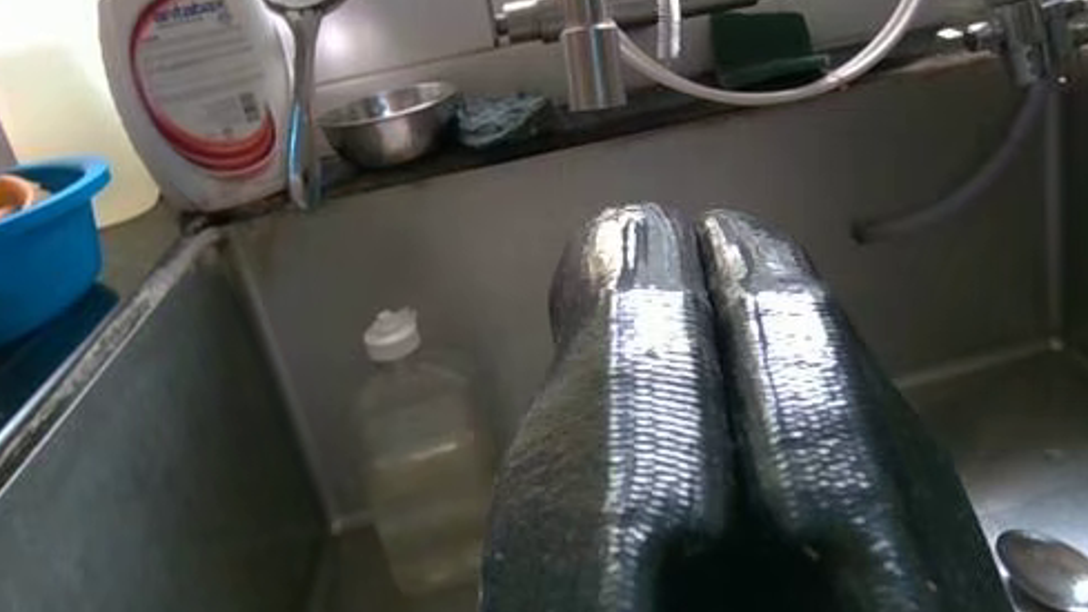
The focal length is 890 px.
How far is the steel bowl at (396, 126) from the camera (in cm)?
51.9
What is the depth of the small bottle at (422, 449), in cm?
50.7
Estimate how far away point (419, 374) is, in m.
0.488
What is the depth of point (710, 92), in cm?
51.9
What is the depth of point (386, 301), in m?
0.549
